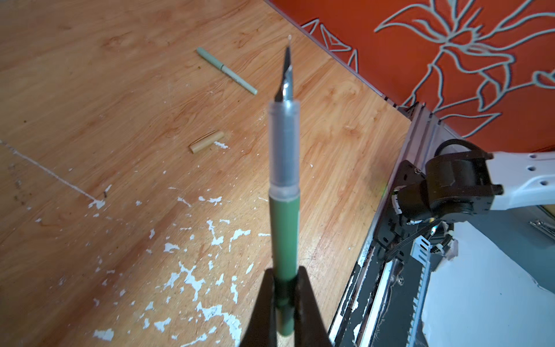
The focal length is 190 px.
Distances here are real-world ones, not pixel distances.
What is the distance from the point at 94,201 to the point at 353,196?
1.303ft

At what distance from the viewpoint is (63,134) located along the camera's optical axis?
0.889ft

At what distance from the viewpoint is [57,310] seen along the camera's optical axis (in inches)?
8.19

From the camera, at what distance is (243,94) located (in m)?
0.386

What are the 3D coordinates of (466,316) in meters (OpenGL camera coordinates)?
(0.324, -0.244, -0.339)

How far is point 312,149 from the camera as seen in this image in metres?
0.384

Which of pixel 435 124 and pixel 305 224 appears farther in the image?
pixel 435 124

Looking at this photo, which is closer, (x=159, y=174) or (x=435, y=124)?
(x=159, y=174)

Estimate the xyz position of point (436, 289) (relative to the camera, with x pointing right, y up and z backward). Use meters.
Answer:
(0.274, -0.202, -0.343)

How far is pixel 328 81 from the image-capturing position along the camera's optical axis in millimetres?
473

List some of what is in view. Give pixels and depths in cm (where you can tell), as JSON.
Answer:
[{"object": "green pen", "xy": [284, 228]}, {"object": "mint pen", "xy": [227, 70], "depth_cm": 38.8}, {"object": "tabletop", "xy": [90, 90], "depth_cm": 30.3}]

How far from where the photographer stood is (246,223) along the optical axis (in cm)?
29.6

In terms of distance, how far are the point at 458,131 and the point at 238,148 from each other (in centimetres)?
59.8

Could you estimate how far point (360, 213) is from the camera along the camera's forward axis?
360mm

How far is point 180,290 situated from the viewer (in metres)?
0.244

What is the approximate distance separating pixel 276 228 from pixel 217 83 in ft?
1.205

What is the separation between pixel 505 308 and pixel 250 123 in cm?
58.2

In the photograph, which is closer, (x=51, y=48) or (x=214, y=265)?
(x=214, y=265)
